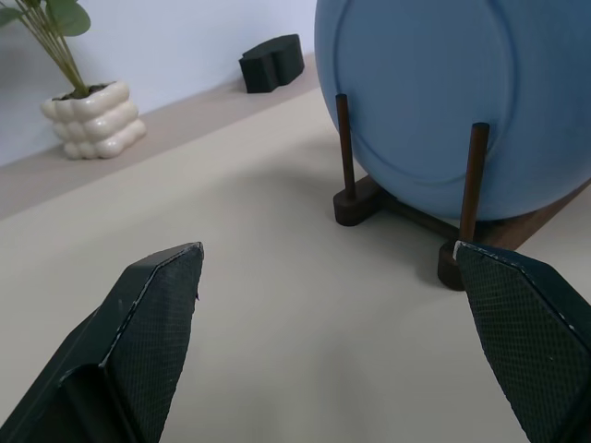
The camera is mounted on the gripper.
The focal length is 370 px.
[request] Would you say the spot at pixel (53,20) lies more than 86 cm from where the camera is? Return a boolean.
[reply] False
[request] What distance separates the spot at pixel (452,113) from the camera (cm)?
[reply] 18.1 cm
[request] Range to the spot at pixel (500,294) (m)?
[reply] 0.080 m
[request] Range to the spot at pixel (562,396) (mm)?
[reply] 62 mm
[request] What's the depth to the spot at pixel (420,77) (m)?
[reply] 0.187 m
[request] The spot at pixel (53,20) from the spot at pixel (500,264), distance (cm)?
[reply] 57.2 cm
